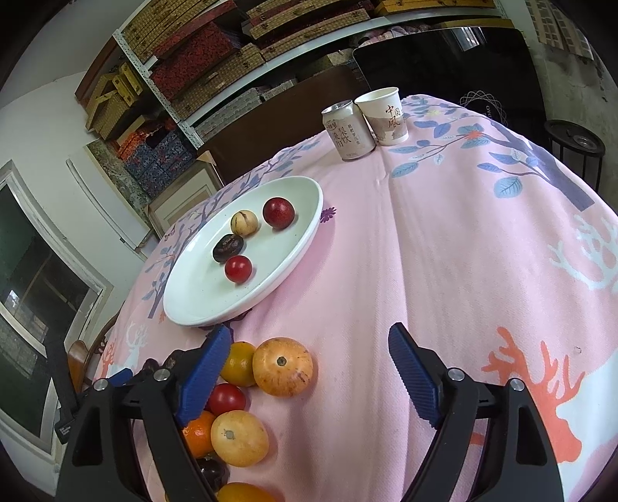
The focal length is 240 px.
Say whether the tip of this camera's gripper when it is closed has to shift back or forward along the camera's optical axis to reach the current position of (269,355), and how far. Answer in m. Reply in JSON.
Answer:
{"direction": "forward", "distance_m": 0.021}

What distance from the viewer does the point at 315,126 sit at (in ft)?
3.224

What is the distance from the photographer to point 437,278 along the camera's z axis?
6.03 inches

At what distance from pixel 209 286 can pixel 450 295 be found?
277 mm

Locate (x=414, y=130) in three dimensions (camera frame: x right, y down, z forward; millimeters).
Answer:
(168, -215, 314)

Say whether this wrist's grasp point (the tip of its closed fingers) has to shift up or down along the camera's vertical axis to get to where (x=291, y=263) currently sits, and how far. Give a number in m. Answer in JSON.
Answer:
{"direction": "up", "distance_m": 0.036}

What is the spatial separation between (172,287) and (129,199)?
4.777 ft

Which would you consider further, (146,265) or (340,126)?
(146,265)

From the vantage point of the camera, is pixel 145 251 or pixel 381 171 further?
pixel 145 251

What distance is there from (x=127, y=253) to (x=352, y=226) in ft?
4.971

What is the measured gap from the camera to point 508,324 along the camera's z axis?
0.104 m

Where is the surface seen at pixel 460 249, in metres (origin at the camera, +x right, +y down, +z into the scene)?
(0.113, -0.010, 0.154)

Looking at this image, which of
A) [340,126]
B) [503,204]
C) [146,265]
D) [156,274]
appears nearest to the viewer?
[503,204]

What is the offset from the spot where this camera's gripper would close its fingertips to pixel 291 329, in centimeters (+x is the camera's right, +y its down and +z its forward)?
(-1.7, 1.9, 6.7)

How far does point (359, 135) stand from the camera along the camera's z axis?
12.63 inches

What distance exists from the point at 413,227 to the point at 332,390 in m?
0.149

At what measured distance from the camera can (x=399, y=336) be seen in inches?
3.84

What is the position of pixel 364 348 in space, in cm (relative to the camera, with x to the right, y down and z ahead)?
(3.7, 5.8, 15.1)

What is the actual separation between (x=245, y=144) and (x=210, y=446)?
1211 millimetres

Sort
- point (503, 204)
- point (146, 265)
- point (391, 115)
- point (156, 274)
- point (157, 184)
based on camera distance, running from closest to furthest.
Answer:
point (503, 204)
point (391, 115)
point (156, 274)
point (146, 265)
point (157, 184)

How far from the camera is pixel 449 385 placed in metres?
0.063

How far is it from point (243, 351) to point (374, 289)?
111mm

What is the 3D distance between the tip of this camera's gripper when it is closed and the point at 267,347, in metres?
0.045

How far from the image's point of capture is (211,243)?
369mm

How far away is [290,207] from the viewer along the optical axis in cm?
28.3

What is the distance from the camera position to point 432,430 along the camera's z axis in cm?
9.4

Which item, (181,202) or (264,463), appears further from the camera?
(181,202)
